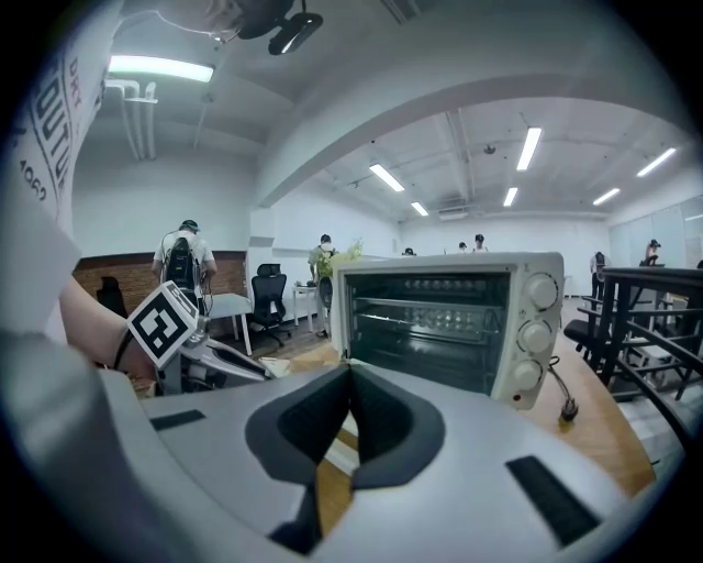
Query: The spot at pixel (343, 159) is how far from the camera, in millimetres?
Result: 2807mm
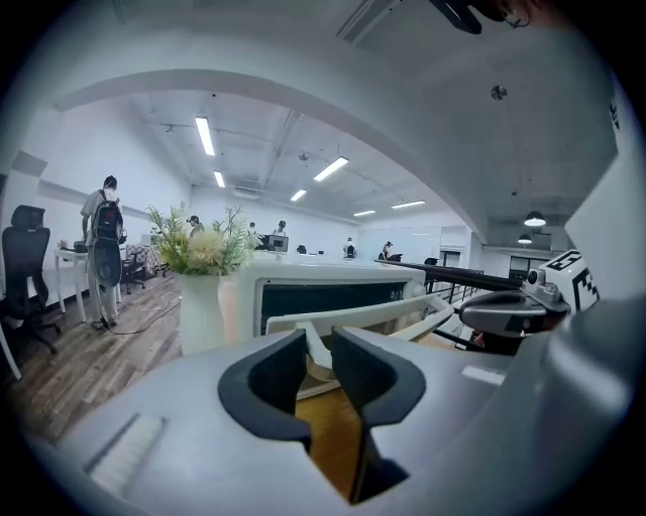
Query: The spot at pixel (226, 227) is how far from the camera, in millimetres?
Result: 242mm
